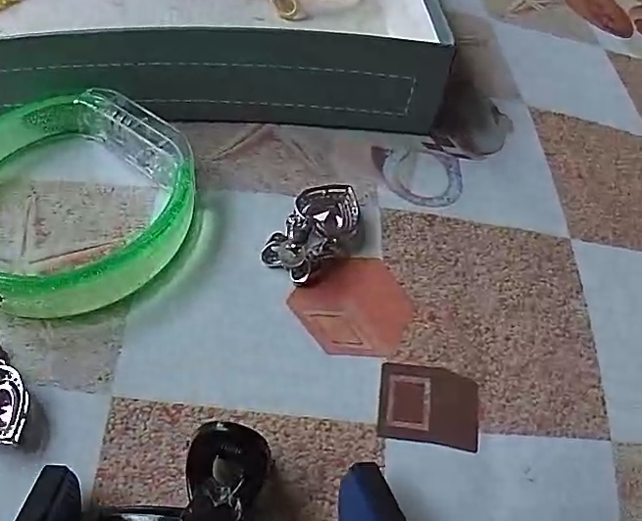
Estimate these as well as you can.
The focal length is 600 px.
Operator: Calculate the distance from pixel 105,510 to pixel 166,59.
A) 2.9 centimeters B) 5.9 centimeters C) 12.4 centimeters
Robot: C)
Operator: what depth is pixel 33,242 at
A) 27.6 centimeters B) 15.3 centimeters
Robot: B)
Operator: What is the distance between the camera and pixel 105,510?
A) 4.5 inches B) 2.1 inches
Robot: A)
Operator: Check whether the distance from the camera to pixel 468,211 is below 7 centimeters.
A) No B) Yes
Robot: A)
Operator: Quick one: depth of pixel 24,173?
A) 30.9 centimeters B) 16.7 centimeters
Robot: B)
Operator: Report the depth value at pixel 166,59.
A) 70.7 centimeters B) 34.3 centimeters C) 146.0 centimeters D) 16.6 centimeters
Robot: D)
